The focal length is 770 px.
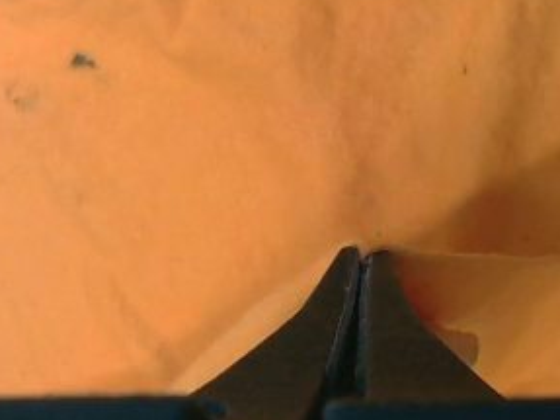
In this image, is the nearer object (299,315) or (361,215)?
(299,315)

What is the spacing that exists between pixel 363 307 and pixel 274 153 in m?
0.158

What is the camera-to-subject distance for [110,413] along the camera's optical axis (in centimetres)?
3.6

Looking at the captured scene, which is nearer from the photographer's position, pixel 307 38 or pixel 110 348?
pixel 307 38

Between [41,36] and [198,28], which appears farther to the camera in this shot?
[41,36]

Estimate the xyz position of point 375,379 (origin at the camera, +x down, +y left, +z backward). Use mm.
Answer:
(19, -11, -85)

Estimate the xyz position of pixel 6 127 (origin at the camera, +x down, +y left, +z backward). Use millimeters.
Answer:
(-34, 111, -331)

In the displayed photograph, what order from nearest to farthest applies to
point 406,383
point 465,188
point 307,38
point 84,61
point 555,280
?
point 406,383, point 555,280, point 465,188, point 307,38, point 84,61

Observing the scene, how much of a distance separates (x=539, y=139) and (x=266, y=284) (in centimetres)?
11.0

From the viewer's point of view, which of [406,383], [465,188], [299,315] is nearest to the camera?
[406,383]

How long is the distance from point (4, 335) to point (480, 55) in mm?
240

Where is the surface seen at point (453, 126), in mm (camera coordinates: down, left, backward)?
(-26, -54, -231)

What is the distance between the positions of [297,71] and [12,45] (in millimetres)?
131

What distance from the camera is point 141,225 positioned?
0.992 feet

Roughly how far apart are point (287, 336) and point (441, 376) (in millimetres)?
24

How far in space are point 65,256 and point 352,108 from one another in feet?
0.467

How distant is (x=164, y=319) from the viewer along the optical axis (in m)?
0.304

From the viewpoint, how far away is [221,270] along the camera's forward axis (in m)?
0.286

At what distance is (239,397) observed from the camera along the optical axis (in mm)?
82

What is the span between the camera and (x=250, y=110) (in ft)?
0.881

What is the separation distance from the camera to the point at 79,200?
0.316 m

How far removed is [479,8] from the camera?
0.221 meters

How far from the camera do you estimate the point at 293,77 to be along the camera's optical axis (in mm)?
258
